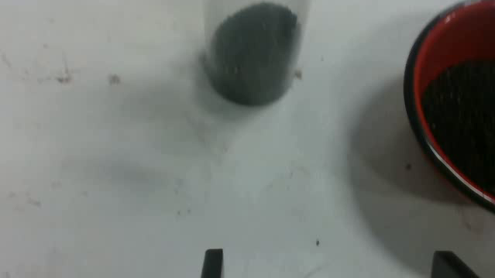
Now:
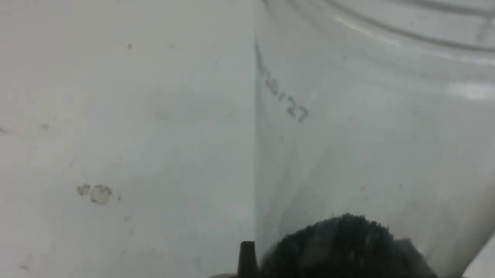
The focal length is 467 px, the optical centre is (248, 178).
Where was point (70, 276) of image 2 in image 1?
[84, 29]
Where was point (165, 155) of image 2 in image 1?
out of view
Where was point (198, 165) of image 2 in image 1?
out of view
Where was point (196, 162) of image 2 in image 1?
out of view
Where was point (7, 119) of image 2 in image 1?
out of view
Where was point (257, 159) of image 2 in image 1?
out of view
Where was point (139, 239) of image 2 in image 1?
[133, 10]
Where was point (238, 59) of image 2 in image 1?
out of view
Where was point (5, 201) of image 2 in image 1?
out of view
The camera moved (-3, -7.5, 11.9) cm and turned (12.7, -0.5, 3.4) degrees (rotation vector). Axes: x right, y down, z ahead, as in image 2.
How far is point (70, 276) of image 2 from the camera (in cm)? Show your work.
In image 1: (84, 29)
Lens distortion: small
Corrected for the turn = (84, 29) rotated by (-12.7, 0.5, -3.4) degrees = (90, 147)
Parallax in y = 147 - 276 = -129 px
Pixels from centre = 147 - 178 = -31 px
Depth = (focal length * move down - pixels from centre * move ahead) / parallax = (467 * (-7.5) - (-31) * 11.9) / (-129) = (-3502.5 - (-368.9)) / (-129) = -3133.6 / (-129) = 24.3 cm
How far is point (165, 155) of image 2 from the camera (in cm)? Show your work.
In image 1: out of view, so can't triangulate
Estimated depth ≈ 29.0 cm
